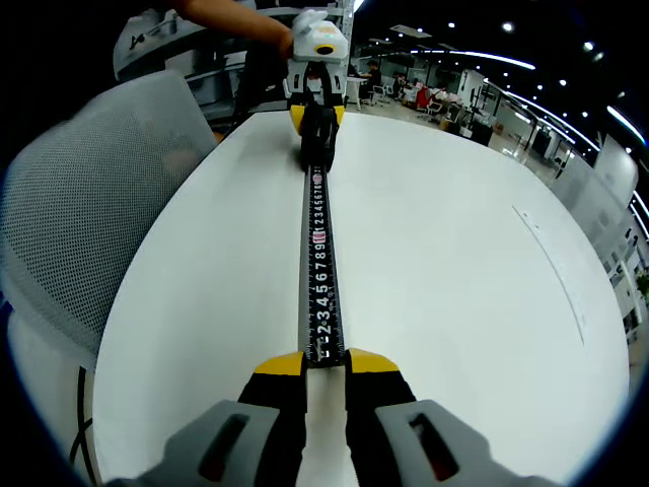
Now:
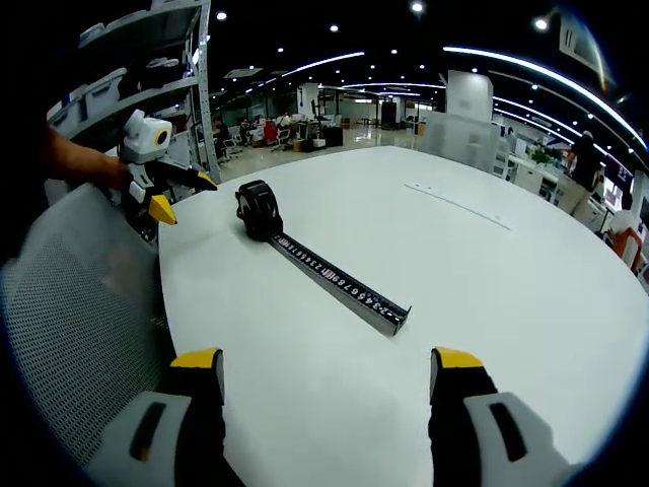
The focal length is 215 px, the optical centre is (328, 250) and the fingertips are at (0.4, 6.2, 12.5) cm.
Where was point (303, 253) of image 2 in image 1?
[322, 199]
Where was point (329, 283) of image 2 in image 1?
[308, 247]
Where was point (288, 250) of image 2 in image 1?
[312, 188]
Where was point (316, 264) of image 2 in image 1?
[320, 218]
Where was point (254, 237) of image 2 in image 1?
[301, 164]
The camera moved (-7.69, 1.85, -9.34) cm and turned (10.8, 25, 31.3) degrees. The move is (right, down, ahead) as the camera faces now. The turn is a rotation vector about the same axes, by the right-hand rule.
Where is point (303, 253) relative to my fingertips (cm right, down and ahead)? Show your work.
Same point in image 1: (322, 199)
Lens distortion: small
Corrected for the turn = (322, 199) rotated by (-10.8, -25, -31.3) degrees = (208, 274)
Parallax in x = 208 - 303 = -95 px
Pixels from centre = 208 - 328 = -120 px
Depth = (focal length * move right - pixels from centre * move ahead) / parallax = (215 * (-7.69) - (-120) * (-9.34)) / (-95) = (-1653.35 - 1120.8) / (-95) = -2774.15 / (-95) = 29.2 cm
Right of the camera = (x - centre x) * depth / focal length = (303 - 328) * 29.2 / 215 = -3.4 cm
Down from the camera = (y - centre y) * depth / focal length = (253 - 250) * 29.2 / 215 = 0.4 cm
Offset = (right, down, depth) - fingertips = (-3.4, 0.4, 29.2) - (0.4, 6.2, 12.5) = (-3.8, -5.8, 16.7) cm
Would closing now pinch that exact spot? no
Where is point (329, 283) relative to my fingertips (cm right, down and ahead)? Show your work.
Same point in image 1: (308, 247)
Lens distortion: small
Corrected for the turn = (308, 247) rotated by (-10.8, -25, -31.3) degrees = (220, 330)
Parallax in x = 220 - 329 = -109 px
Pixels from centre = 220 - 328 = -108 px
Depth = (focal length * move right - pixels from centre * move ahead) / parallax = (215 * (-7.69) - (-108) * (-9.34)) / (-109) = (-1653.35 - 1008.72) / (-109) = -2662.07 / (-109) = 24.4 cm
Right of the camera = (x - centre x) * depth / focal length = (329 - 328) * 24.4 / 215 = 0.1 cm
Down from the camera = (y - centre y) * depth / focal length = (283 - 250) * 24.4 / 215 = 3.7 cm
Offset = (right, down, depth) - fingertips = (0.1, 3.7, 24.4) - (0.4, 6.2, 12.5) = (-0.3, -2.5, 11.9) cm
Would closing now pinch that exact spot? no
